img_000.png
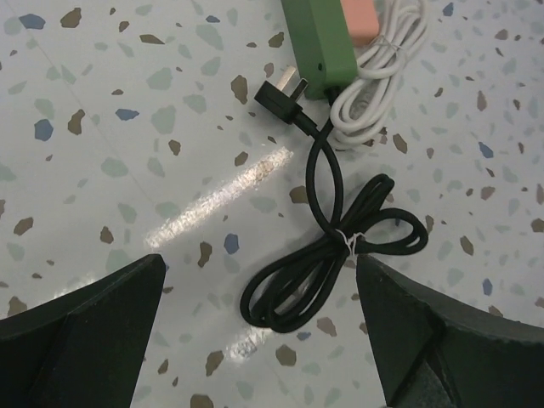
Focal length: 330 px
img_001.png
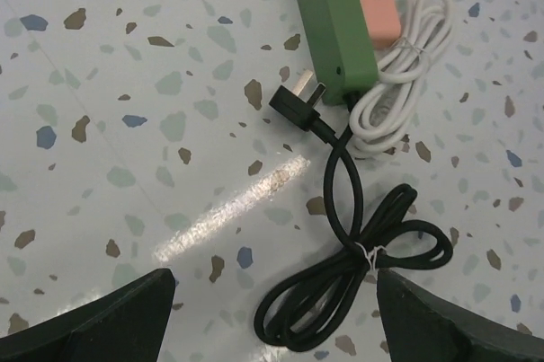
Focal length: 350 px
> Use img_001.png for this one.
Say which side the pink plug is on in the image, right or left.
Right
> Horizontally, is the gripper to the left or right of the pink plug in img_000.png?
Left
